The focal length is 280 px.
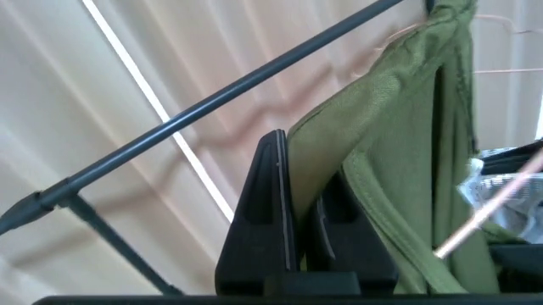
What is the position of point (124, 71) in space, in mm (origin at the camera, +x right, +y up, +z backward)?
(-252, 141, -480)

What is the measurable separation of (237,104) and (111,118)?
24.1 cm

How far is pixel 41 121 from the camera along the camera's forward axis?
451 millimetres

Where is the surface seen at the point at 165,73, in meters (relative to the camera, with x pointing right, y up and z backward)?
(-0.191, 0.146, -0.509)

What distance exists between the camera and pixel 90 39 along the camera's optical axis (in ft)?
1.452

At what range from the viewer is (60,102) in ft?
1.498

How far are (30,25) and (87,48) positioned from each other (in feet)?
0.242

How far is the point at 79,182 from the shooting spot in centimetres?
37.3

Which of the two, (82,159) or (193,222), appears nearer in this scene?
(82,159)

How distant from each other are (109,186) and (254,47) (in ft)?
1.307

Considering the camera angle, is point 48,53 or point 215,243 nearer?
point 48,53

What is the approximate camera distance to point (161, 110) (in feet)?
1.731

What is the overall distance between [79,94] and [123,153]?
169 millimetres

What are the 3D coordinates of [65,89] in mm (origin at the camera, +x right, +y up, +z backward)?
(-337, 104, -454)

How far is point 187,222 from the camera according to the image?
0.656 m

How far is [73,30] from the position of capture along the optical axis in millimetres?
430

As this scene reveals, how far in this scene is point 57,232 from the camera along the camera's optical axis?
52.9 centimetres

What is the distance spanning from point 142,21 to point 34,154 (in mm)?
291

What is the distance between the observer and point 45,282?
0.551m

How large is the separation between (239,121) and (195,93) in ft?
0.371

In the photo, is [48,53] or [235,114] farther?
[235,114]
